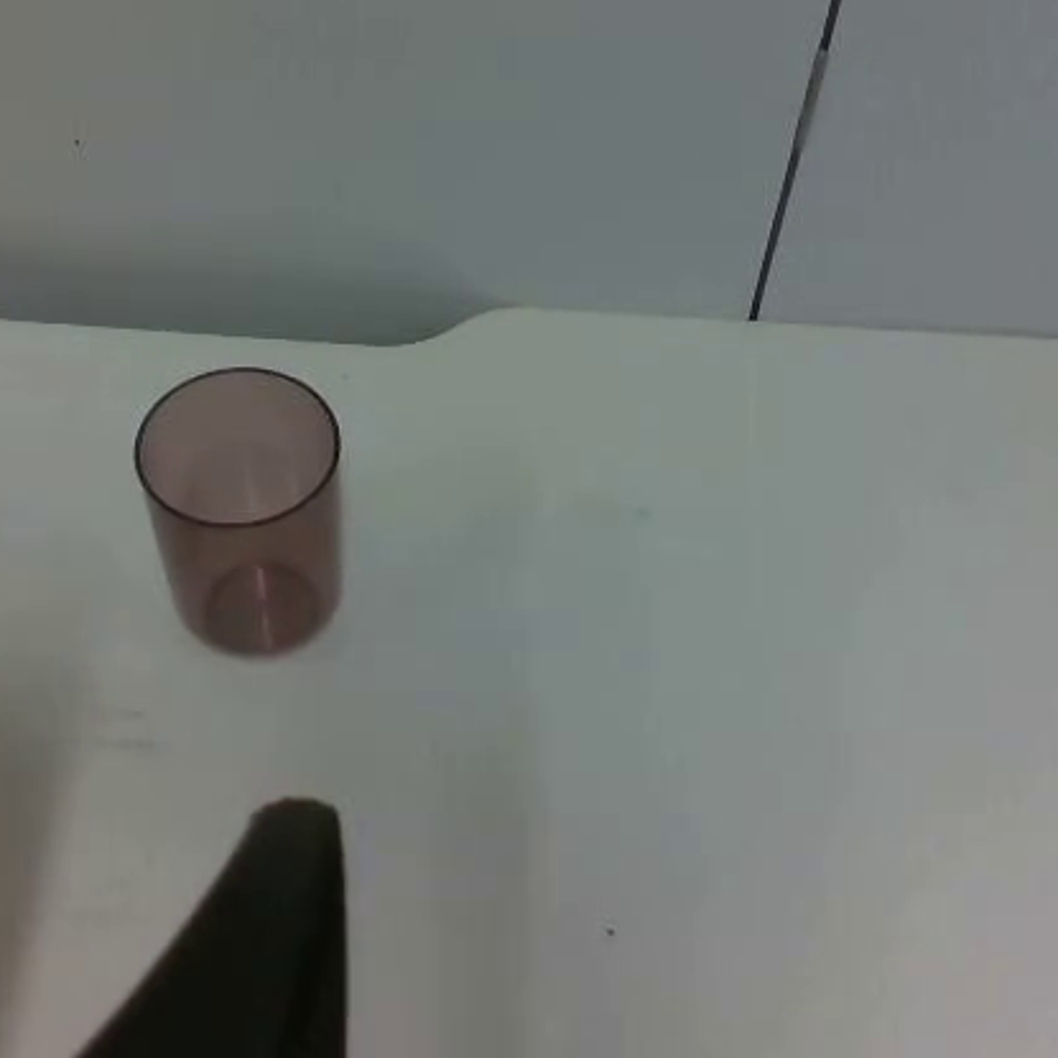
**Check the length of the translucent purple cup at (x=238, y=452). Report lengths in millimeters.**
106 millimeters, roughly.

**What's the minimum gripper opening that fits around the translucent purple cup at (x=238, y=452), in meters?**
Roughly 0.064 meters.

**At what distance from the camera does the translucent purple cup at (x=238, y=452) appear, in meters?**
Depth: 0.564 meters.

